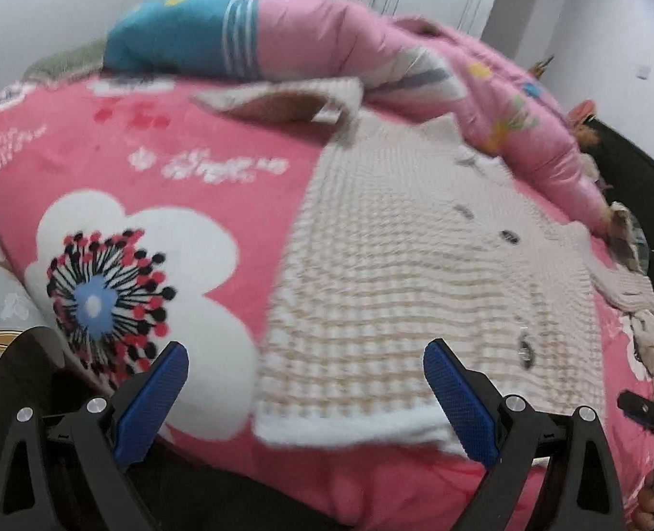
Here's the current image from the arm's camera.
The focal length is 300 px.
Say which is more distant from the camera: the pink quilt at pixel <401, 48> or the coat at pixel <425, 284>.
the pink quilt
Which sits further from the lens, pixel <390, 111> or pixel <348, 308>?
pixel <390, 111>
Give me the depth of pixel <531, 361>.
20.5 cm
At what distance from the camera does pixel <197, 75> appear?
53.2 cm
